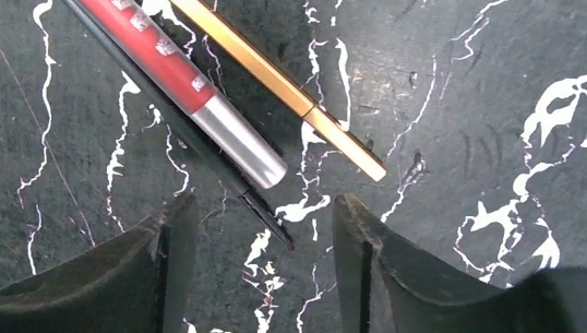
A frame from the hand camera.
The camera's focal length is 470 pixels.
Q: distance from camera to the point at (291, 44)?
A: 6 inches
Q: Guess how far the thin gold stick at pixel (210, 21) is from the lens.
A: 6 inches
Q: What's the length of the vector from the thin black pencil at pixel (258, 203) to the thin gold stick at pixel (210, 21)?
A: 3 inches
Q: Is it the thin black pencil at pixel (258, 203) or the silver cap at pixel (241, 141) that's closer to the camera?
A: the silver cap
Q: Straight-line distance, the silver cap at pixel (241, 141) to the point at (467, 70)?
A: 3 inches
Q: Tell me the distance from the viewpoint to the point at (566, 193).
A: 8 inches
